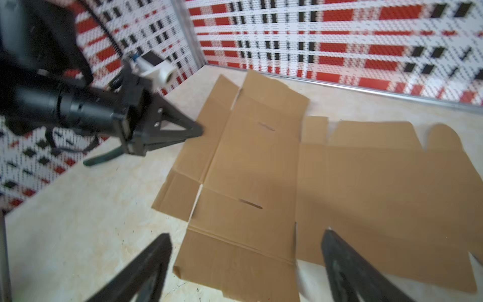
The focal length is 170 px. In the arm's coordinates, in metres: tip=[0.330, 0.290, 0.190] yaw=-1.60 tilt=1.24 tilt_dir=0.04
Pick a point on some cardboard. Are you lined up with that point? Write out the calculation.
Cardboard: at (359, 180)
Spot straight below the gripper: (268, 284)
Error right in the picture ~ 0.163 m
Error up in the picture ~ 0.127 m
Picture right, in the arm's axes = (cos(yaw), sin(yaw)) = (cos(-1.60), sin(-1.60)) = (-0.029, -1.000)
Picture up, in the arm's axes = (-sin(yaw), cos(yaw)) = (1.000, -0.029)
Move = error right * picture right + error up * picture up = 0.163 * (-0.029, -1.000) + 0.127 * (1.000, -0.029) = (0.122, -0.167) m
New position = tip + move = (0.330, 0.290) + (0.122, -0.167) = (0.452, 0.123) m
Distance to move = sqrt(0.122**2 + (-0.167)**2) = 0.207 m
Lined up (within 0.02 m)? 0.207 >= 0.02, so no
